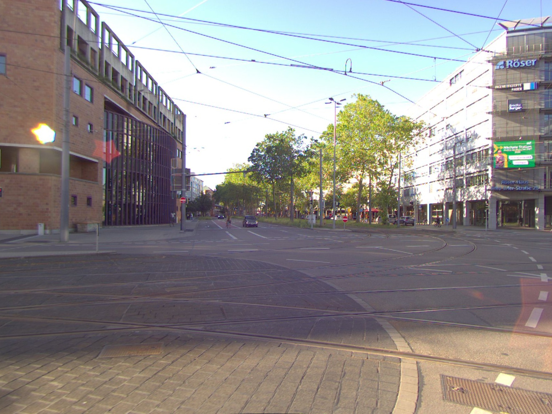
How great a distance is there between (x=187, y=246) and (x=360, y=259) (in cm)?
808

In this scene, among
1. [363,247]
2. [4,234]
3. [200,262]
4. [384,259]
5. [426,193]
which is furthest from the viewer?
[426,193]

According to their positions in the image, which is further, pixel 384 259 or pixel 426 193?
pixel 426 193

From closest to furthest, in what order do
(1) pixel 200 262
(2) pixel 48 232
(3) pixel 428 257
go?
1. (1) pixel 200 262
2. (3) pixel 428 257
3. (2) pixel 48 232

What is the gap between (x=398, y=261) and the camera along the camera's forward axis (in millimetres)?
10979

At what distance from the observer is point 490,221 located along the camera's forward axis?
149 ft

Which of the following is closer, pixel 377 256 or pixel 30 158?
pixel 377 256

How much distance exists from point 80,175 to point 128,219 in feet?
22.4

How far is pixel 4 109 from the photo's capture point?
2511cm

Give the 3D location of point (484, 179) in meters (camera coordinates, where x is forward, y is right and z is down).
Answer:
(46.98, 28.48, -3.65)

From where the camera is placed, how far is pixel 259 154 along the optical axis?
184ft

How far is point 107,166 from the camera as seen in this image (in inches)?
1386

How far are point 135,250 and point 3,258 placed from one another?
4011 millimetres

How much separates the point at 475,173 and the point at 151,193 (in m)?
44.4

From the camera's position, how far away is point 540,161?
44.1m

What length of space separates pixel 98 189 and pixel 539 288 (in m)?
34.8

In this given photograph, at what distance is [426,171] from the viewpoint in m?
63.8

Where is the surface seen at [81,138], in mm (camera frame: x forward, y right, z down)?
(30069, -17388, -5842)

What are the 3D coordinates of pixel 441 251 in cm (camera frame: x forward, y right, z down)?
(1416, 686, 177)

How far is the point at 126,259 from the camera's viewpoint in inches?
421

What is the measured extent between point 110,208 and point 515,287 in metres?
35.8

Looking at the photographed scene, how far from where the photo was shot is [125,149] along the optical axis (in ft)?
121

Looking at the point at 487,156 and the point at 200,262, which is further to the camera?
the point at 487,156
